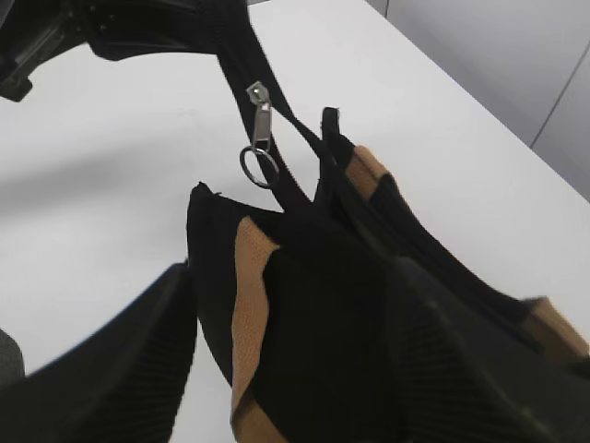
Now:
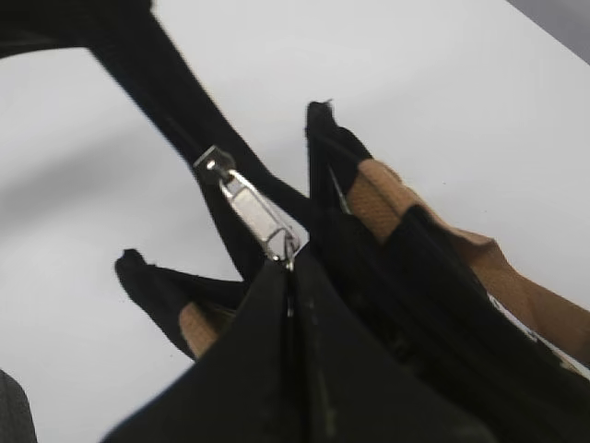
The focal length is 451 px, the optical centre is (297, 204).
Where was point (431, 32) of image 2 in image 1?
[403, 100]
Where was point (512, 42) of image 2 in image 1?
[465, 116]
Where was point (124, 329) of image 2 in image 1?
[120, 302]
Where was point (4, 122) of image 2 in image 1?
[26, 120]
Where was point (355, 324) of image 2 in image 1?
on the gripper
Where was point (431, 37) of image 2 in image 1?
[403, 104]
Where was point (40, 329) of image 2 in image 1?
[41, 296]
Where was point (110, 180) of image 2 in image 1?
[120, 179]
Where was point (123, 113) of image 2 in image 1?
[138, 126]
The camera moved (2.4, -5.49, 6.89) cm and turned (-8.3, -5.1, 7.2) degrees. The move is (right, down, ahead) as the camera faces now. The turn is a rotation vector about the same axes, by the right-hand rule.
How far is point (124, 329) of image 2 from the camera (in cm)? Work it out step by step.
Match in image 1: (120, 302)
Lens distortion: small
Corrected for the turn = (120, 302) rotated by (8.3, 5.1, -7.2) degrees = (177, 251)
Shift in y = 251 - 329 = -78 px
Pixels from centre = 251 - 204 = 47 px
Depth = (focal length * move down - pixels from centre * move ahead) / shift = (451 * (-5.49) - 47 * 6.89) / (-78) = (-2475.99 - 323.83) / (-78) = -2799.82 / (-78) = 35.9 cm
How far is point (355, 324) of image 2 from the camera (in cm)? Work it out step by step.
Match in image 1: it moves with the camera, so can't triangulate
Depth ≈ 8.7 cm
